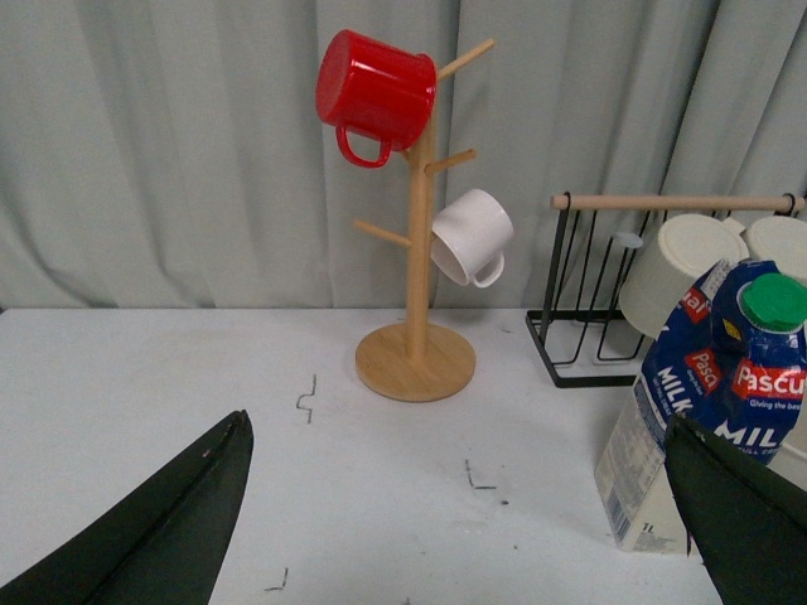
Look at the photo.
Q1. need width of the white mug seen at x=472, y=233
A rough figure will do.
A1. Maybe 83 millimetres.

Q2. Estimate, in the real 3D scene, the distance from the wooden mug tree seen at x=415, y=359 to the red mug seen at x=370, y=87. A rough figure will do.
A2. I get 265 millimetres.

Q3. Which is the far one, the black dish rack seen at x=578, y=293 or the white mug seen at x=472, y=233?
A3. It would be the black dish rack.

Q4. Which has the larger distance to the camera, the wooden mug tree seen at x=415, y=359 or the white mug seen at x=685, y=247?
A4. The wooden mug tree, I'd say.

